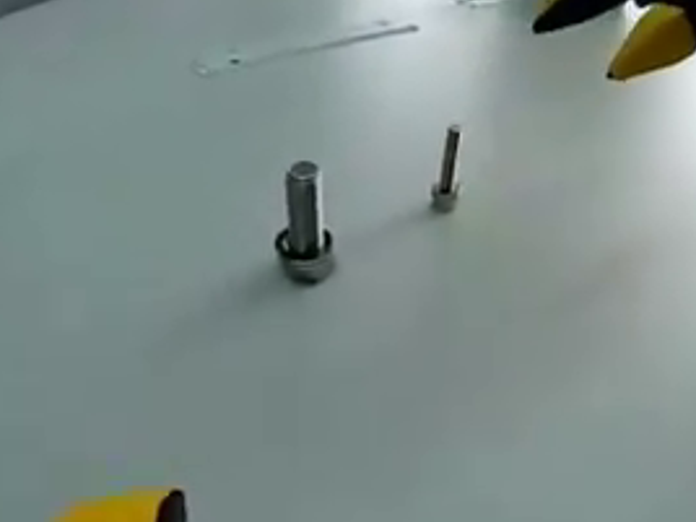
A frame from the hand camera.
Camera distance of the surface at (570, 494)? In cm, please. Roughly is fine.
It's roughly 21 centimetres from the lens.
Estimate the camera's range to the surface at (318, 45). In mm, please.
Looks like 620 millimetres.
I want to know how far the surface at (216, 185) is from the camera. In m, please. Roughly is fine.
It's about 0.39 metres away.
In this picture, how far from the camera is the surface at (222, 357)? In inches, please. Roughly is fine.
The camera is 11 inches from the surface at (222, 357).
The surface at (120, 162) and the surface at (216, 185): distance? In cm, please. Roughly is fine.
Roughly 10 centimetres in a straight line.
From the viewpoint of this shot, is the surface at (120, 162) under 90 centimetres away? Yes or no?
yes
